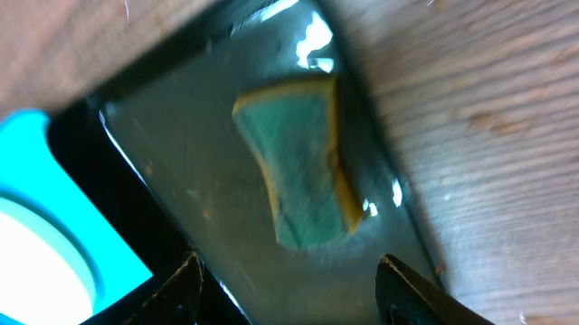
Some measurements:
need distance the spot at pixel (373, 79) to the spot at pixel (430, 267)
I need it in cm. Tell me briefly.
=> Best guess: 14.2 cm.
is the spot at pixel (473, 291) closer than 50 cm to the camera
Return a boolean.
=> true
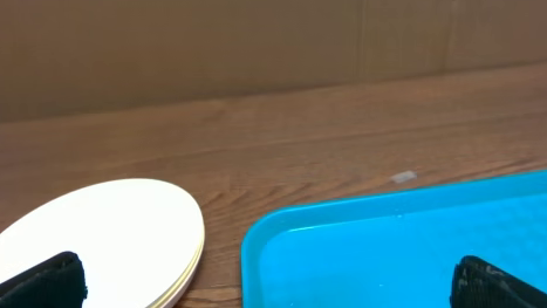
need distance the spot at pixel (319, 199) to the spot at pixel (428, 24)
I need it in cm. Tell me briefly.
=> Best guess: 36.9 cm.
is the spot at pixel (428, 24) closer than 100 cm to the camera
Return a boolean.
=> true
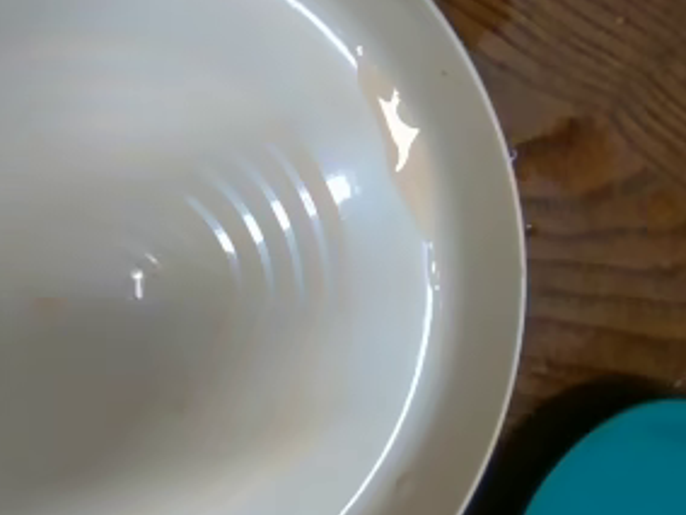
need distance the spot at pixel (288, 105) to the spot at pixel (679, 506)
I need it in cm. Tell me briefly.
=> Best guess: 18.5 cm.
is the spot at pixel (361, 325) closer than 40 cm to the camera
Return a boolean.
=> true
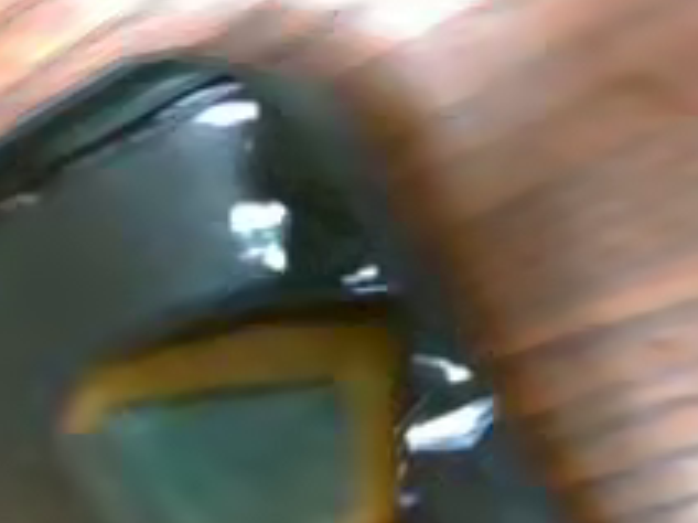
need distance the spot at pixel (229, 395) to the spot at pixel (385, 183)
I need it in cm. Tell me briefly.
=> Best guess: 4.5 cm.
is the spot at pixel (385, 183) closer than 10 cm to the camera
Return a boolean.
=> false
